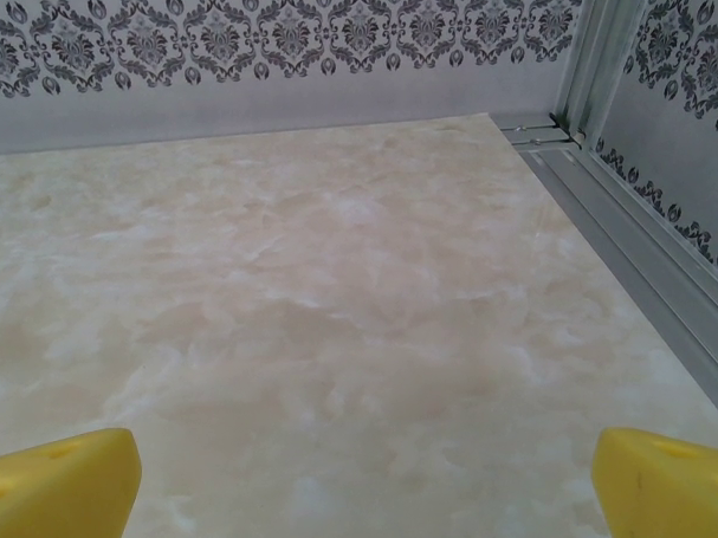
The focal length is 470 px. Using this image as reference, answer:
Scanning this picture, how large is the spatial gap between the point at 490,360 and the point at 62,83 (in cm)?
39.8

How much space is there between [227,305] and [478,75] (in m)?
0.297

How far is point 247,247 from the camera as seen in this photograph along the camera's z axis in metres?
0.288

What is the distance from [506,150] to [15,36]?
1.293 ft

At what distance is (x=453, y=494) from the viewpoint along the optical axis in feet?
0.598

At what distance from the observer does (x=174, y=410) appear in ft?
0.678

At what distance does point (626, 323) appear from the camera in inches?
9.75

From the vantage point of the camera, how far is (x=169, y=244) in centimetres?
29.0

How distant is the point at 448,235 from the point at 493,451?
14.5 cm

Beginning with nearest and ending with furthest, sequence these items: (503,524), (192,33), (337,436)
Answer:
(503,524), (337,436), (192,33)

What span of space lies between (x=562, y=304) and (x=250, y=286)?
0.576 feet

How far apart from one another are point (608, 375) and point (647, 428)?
0.096 feet

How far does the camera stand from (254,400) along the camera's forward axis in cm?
21.1

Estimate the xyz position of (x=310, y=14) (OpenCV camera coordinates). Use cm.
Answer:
(-3.8, -19.8, 36.3)

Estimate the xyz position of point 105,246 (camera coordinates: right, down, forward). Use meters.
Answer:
(-0.156, -0.014, 0.287)

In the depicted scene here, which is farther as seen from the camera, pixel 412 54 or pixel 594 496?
pixel 412 54

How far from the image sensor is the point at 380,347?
0.771ft

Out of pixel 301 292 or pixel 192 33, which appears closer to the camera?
pixel 301 292

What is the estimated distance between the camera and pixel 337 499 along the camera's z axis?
181 mm

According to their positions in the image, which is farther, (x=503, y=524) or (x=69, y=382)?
(x=69, y=382)

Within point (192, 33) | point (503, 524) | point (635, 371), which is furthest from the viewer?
point (192, 33)

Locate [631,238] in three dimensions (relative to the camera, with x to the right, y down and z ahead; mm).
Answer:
(196, -22, 330)

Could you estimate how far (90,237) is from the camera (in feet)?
0.962
